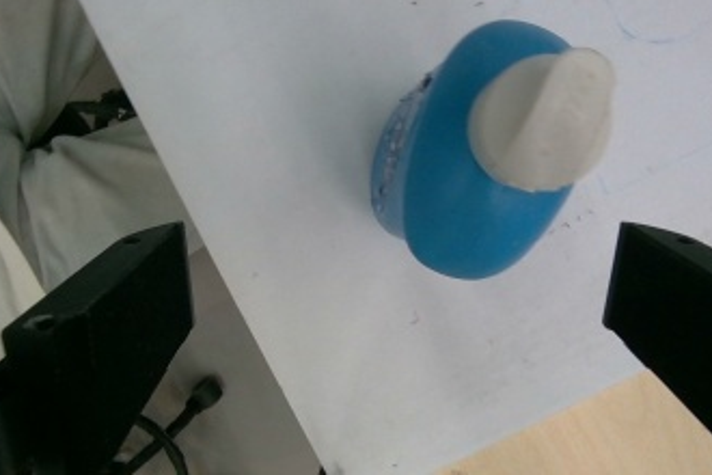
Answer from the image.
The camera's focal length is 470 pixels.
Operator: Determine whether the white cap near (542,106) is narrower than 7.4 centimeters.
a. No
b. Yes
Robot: b
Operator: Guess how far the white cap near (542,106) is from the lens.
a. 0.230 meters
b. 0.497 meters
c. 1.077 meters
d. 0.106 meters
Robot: d
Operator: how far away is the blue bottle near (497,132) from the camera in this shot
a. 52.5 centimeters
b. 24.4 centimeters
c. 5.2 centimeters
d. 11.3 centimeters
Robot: d
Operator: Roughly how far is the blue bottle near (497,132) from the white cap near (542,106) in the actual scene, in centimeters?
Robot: 1.2 centimeters
